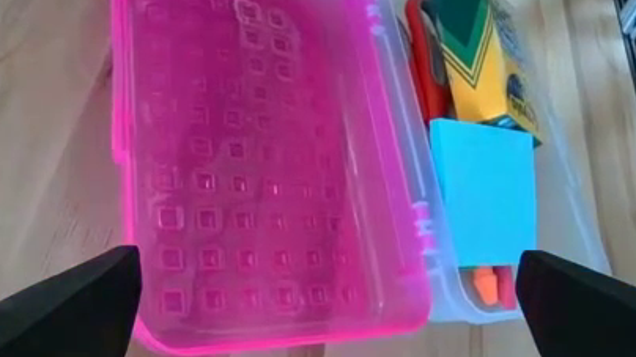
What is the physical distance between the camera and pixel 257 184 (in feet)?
0.771

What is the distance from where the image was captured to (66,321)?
0.074 m

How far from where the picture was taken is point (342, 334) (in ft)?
0.711

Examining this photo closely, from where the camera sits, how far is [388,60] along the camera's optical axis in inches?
10.42

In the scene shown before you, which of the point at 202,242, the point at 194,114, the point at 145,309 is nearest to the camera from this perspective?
the point at 145,309

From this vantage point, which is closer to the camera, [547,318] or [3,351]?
[3,351]

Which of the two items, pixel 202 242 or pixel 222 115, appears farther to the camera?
pixel 222 115

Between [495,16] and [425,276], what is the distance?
147 millimetres

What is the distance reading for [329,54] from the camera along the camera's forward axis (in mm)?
293

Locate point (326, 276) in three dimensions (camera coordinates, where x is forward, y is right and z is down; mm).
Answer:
(234, 4, 45)

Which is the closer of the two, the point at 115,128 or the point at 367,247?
the point at 115,128

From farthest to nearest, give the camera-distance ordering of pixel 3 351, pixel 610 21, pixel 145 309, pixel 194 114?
pixel 610 21, pixel 194 114, pixel 145 309, pixel 3 351

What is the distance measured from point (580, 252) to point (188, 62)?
0.779ft

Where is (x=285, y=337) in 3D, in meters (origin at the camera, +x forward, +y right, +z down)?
(0.206, -0.013, 0.065)

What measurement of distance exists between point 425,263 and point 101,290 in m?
0.163

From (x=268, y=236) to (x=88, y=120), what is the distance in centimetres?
9.2

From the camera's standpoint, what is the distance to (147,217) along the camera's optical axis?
20.2 cm

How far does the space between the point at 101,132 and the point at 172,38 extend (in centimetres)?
6.1

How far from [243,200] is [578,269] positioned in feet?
0.508

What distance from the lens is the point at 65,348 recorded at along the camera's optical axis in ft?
0.243

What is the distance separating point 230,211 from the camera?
222mm

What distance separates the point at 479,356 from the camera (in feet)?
0.902

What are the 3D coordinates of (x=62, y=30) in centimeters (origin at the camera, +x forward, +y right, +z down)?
(22.1, -11.4, -6.6)
